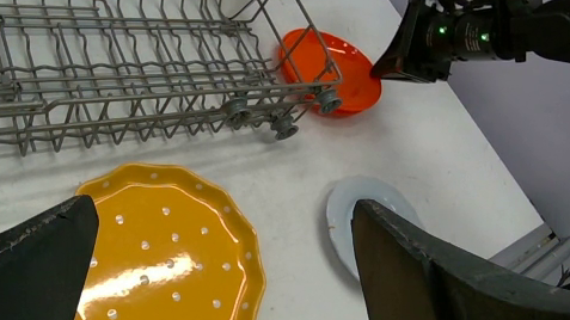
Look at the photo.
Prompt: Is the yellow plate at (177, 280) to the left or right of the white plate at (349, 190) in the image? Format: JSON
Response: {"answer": "left"}

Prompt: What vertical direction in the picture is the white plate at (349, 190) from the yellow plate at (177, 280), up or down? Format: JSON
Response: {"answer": "up"}

